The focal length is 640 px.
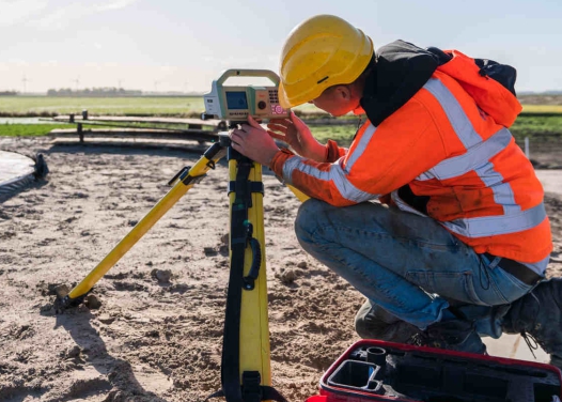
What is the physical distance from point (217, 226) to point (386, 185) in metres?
3.75

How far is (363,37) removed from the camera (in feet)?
8.41

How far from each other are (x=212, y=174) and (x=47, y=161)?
3452 millimetres

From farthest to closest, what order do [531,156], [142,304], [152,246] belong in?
1. [531,156]
2. [152,246]
3. [142,304]

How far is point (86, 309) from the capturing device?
12.5 ft

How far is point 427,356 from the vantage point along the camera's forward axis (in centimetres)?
248

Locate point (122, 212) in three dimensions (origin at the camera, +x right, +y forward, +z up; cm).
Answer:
(-171, 675, -12)

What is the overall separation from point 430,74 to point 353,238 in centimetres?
80

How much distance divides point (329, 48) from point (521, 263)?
1.16 m

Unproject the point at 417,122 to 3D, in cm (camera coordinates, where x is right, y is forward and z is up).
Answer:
(50, 242, 29)

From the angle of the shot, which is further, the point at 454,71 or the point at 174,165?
the point at 174,165

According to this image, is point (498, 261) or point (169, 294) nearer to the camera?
point (498, 261)

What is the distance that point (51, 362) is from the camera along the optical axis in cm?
311

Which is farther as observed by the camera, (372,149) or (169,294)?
(169,294)

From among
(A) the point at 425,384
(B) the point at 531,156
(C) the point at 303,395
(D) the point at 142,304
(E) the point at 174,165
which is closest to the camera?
(A) the point at 425,384

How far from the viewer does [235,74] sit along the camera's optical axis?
2.71m

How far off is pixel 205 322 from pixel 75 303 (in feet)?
2.66

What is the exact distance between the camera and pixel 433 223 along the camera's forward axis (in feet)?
9.05

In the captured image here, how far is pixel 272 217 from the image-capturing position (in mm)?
6724

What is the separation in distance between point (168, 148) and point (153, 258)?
338 inches

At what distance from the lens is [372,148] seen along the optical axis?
8.06 feet

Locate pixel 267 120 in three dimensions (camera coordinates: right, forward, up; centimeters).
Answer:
(-6, 281, 36)

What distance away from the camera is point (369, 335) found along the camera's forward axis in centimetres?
334
